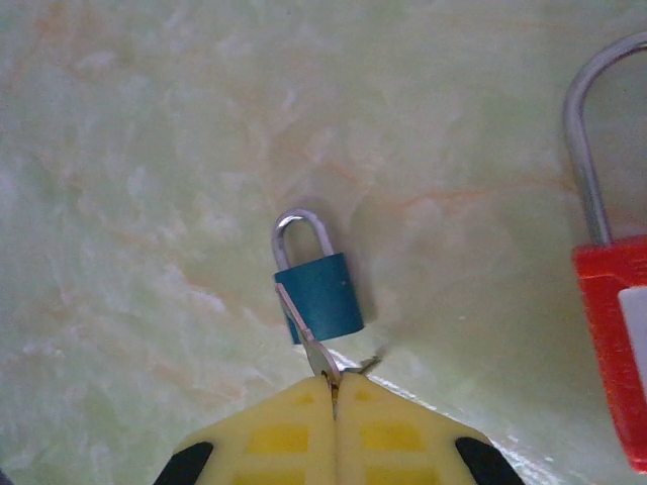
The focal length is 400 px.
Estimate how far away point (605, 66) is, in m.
0.091
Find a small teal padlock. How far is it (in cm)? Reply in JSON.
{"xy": [319, 288], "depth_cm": 11.9}
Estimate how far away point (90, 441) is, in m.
0.206
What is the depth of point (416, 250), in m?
0.116
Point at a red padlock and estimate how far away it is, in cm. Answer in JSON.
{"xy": [610, 267], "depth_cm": 7.7}
